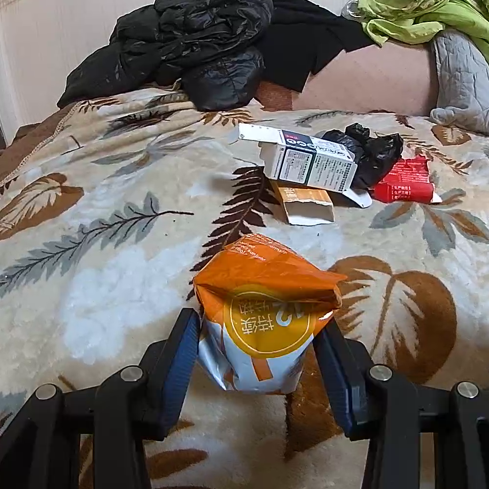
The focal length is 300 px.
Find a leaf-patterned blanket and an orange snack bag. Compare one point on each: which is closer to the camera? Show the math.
Leaf-patterned blanket: pixel (131, 188), depth ≈ 29.6 cm
Orange snack bag: pixel (264, 301), depth ≈ 10.0 cm
Comparison: 10.0 < 29.6
Answer: orange snack bag
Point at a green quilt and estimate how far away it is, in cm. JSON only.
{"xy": [417, 5], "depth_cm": 51.6}
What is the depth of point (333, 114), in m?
0.565
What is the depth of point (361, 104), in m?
0.639
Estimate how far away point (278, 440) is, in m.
0.124
